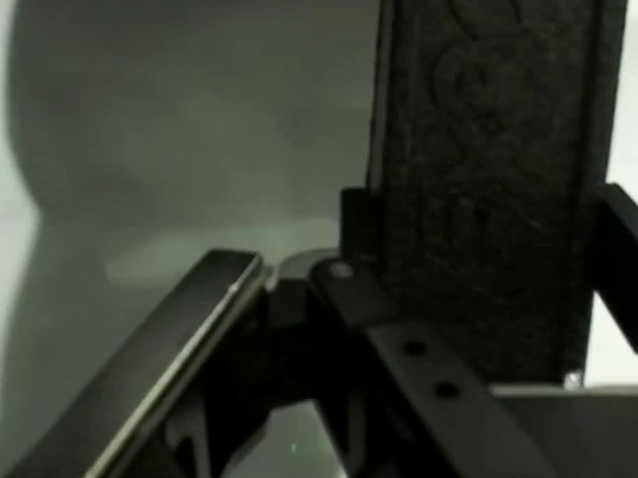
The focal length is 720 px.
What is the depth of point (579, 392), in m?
0.096
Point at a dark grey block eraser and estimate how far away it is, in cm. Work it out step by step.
Position in the image: (508, 50)
Edge pixels: (374, 92), (613, 119)
Span in the image = sqrt((613 - 374)**2 + (119 - 92)**2) = 241 px
Real span ~ 5.0 cm
Distance from the camera = focal length * real span / span in the image = 720 * 5.0 / 241 = 14.9 cm
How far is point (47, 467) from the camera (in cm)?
8.0
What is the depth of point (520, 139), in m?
0.151
